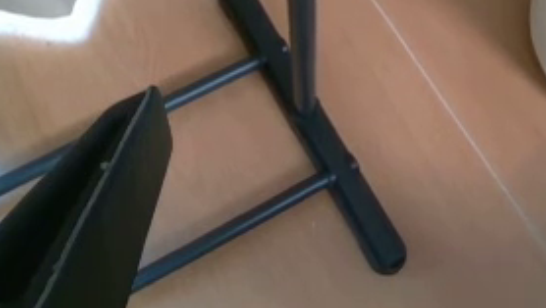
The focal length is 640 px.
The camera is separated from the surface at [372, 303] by 27.1 inches.
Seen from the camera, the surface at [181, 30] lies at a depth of 31.8 inches.
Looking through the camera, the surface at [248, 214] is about 28.1 inches away.
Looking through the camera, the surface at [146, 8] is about 32.3 inches away.
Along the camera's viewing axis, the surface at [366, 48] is 30.9 inches out.
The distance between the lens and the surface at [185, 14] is 32.0 inches.
